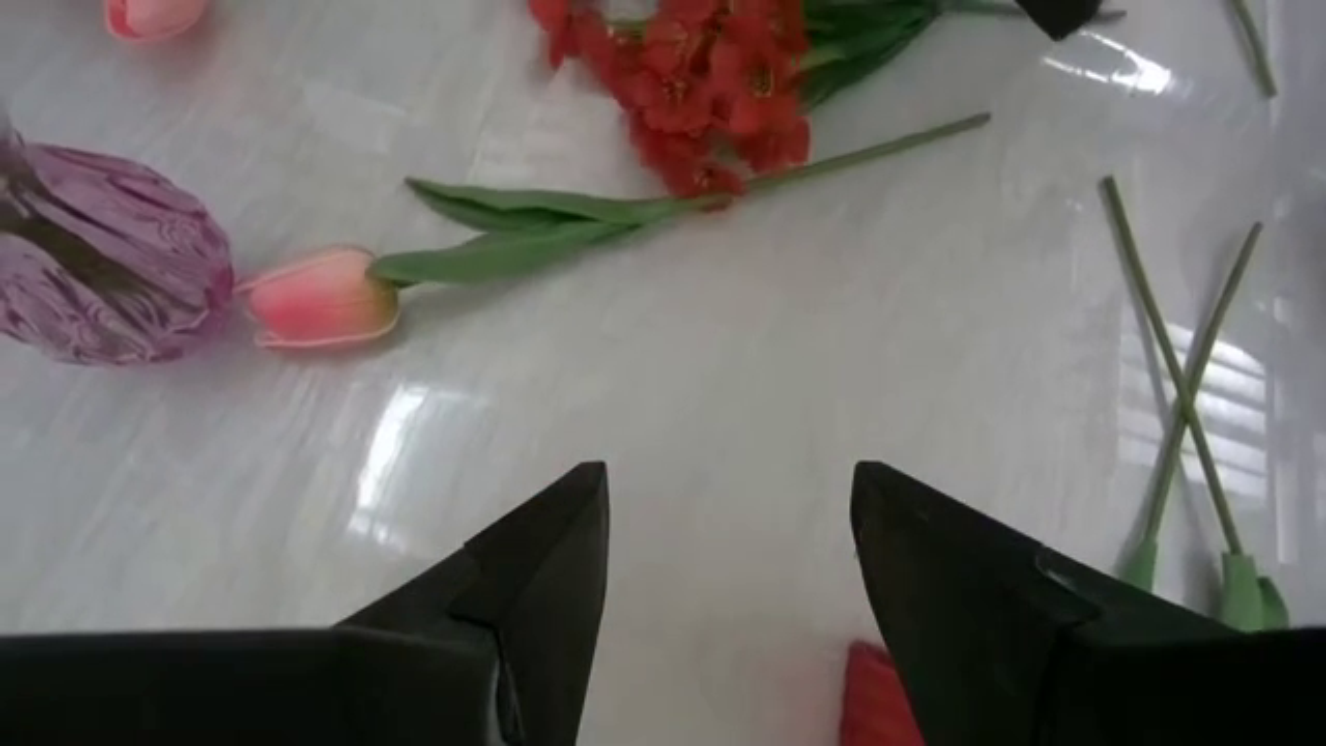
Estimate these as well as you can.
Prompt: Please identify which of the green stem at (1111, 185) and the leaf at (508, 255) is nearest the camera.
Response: The leaf.

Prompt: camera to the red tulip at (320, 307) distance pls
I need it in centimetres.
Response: 21.0 cm.

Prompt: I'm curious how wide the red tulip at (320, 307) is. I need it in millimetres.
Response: 39 mm.

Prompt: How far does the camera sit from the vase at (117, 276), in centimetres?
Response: 18.0 cm.

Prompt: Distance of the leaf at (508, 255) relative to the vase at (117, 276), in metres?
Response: 0.113 m.

